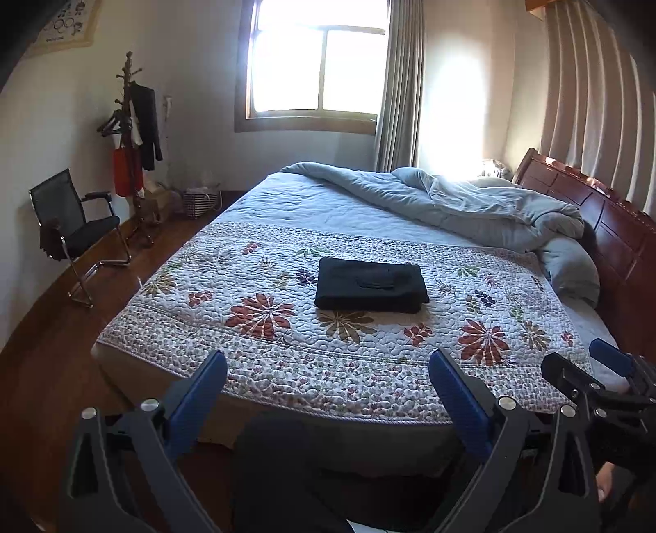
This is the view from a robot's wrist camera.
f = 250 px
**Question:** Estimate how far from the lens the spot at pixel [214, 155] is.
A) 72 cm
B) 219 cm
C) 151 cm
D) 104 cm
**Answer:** B) 219 cm

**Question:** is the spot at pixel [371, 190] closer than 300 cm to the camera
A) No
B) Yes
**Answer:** B) Yes

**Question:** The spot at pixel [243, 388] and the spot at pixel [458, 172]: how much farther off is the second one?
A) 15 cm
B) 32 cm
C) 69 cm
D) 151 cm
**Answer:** D) 151 cm

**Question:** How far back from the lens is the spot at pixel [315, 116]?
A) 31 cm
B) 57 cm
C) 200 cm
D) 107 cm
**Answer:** C) 200 cm

